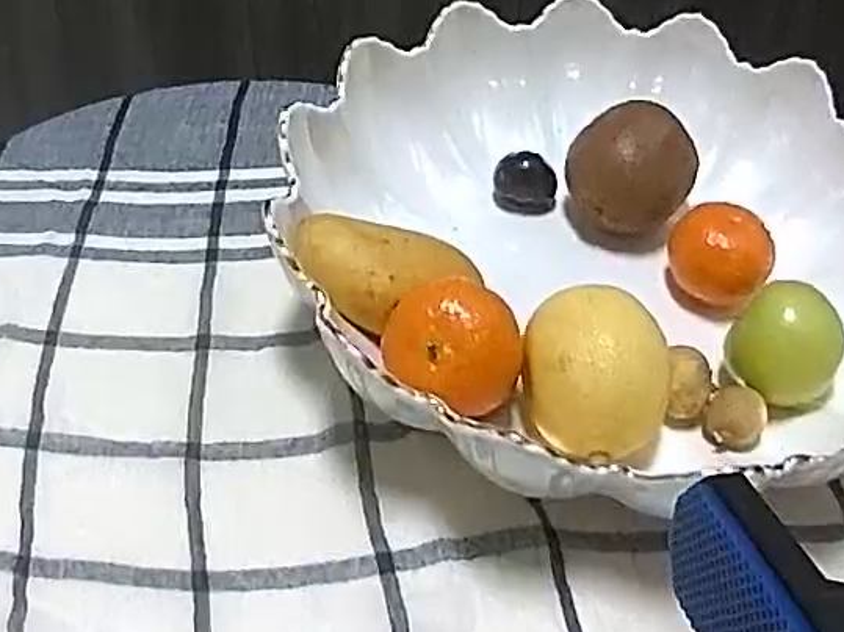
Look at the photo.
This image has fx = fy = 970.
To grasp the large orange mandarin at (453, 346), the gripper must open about 0.047 m.
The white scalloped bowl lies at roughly 0.440 m from the camera.
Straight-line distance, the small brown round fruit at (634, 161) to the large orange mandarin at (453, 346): 0.145 m.
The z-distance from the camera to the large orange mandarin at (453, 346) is 0.307 m.
